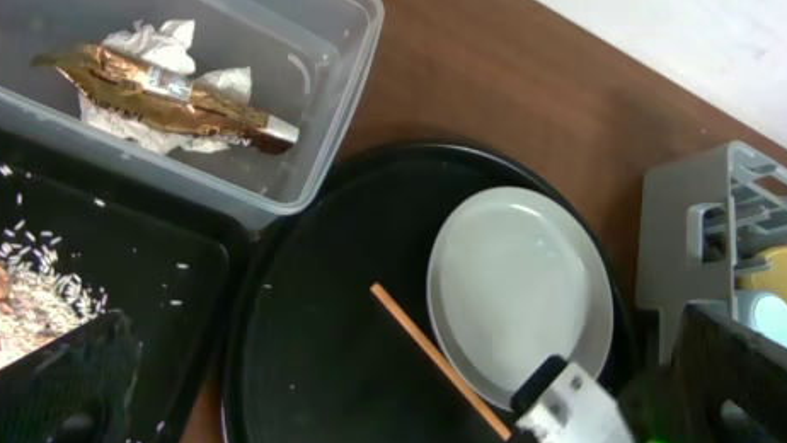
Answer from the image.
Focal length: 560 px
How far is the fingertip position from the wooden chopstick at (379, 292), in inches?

Roughly 13.8 inches

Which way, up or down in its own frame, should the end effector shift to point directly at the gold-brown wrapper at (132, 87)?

Down

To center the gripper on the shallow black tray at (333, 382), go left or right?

Left

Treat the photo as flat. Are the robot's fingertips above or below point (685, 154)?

Below

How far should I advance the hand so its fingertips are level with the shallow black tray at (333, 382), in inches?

Roughly 8.5 inches

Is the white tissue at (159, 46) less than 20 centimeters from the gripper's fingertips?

No

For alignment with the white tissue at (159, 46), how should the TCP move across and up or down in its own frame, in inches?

Left: 6.9 inches / down: 1.4 inches

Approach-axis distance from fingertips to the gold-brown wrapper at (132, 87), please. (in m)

Roughly 0.273 meters

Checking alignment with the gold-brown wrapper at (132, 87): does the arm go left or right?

Left

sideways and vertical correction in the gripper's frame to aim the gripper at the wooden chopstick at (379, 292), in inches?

Left: 1.1 inches / down: 8.8 inches

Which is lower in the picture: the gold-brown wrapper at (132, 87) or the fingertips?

The fingertips

